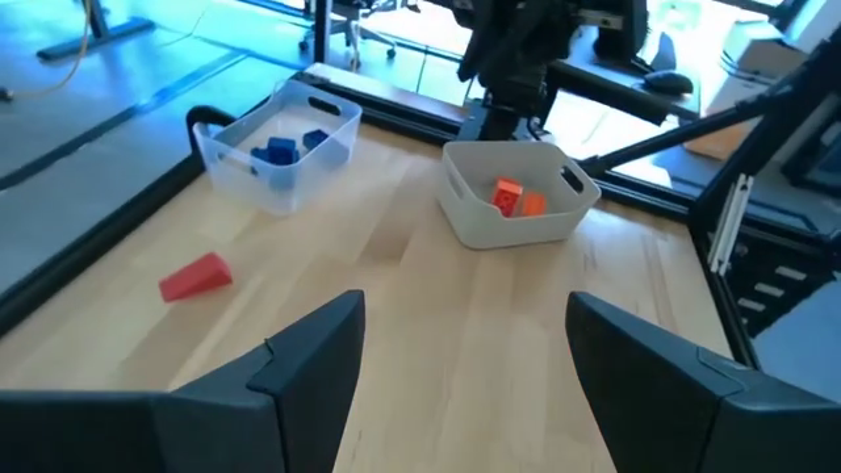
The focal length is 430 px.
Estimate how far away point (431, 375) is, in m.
0.430
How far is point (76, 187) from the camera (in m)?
1.679
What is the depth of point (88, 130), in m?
1.945
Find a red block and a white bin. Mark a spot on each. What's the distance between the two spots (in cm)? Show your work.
Red block: at (203, 276), depth ≈ 44.2 cm
White bin: at (530, 162), depth ≈ 66.2 cm
Difference across the image ≈ 42.8 cm
Depth difference = 66.2 - 44.2 = 22.0 cm
Straight-line distance = sqrt(difference across the image^2 + depth difference^2) = sqrt(42.8^2 + 22.0^2) = 48.1 cm
